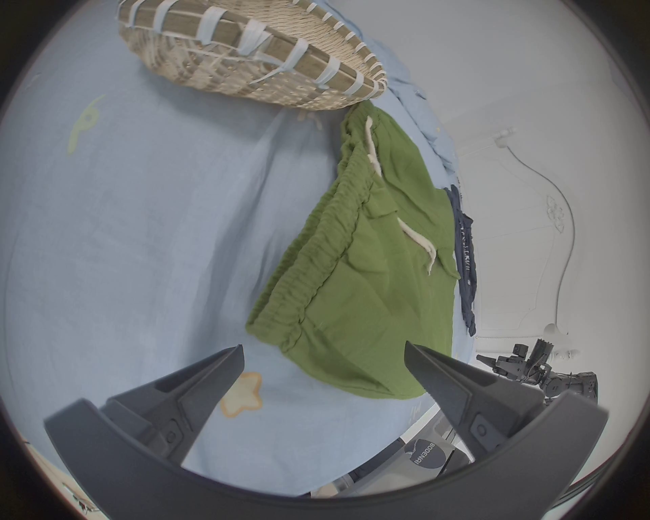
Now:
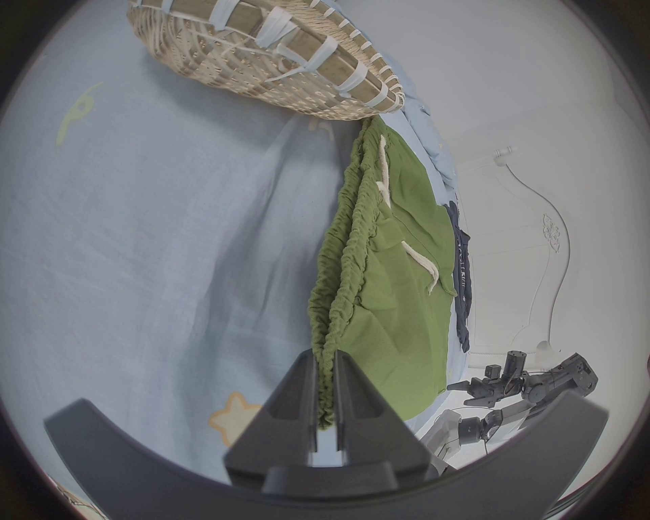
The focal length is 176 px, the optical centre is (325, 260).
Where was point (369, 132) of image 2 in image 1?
[354, 114]
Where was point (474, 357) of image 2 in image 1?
[482, 341]
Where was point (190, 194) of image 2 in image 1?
[192, 184]
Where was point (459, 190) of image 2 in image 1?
[461, 173]
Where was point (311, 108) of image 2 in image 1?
[296, 101]
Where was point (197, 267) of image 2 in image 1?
[200, 246]
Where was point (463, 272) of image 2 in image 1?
[467, 256]
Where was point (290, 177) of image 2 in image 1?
[281, 165]
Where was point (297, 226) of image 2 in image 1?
[289, 209]
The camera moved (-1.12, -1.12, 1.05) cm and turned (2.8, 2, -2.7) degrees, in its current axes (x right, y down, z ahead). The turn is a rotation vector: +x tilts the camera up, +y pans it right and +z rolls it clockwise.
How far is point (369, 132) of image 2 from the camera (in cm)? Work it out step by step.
In image 1: (354, 114)
Lens distortion: too large to triangulate
Depth by eye ≈ 14.7 cm
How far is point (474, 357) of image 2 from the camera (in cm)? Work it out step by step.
In image 1: (482, 341)
Lens distortion: too large to triangulate
Depth by eye ≈ 65.1 cm
